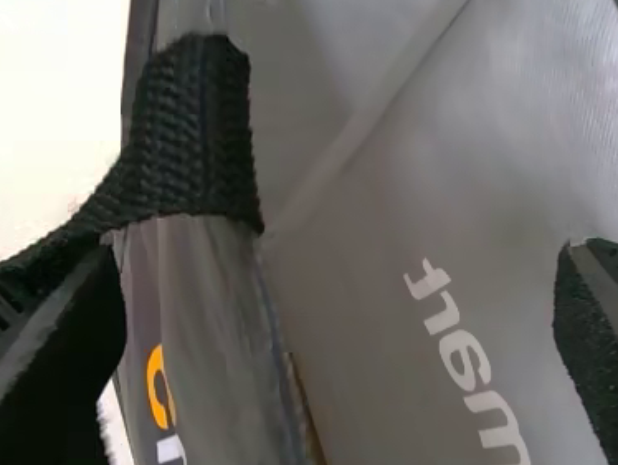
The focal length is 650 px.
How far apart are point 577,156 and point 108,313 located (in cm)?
14.2

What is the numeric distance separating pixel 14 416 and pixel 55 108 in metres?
0.475

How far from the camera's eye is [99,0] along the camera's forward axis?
1.852ft

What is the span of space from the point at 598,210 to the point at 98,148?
1.365 feet

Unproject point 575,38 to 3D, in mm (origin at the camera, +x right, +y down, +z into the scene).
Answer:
(78, -57, 181)

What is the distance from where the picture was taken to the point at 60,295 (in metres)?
0.102

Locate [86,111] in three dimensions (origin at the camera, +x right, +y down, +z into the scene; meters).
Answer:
(-0.171, -0.094, 0.524)

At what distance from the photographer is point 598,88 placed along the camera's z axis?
0.584ft

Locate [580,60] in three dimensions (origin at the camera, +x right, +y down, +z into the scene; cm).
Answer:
(8.0, -5.0, 18.1)

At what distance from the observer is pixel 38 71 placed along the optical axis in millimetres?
526

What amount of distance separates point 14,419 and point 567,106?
0.167 metres

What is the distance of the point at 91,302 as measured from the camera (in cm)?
10.9

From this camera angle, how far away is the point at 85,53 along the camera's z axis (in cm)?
54.2

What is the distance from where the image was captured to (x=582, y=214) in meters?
0.192

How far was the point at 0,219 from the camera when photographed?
0.477 m

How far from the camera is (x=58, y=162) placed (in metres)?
0.504
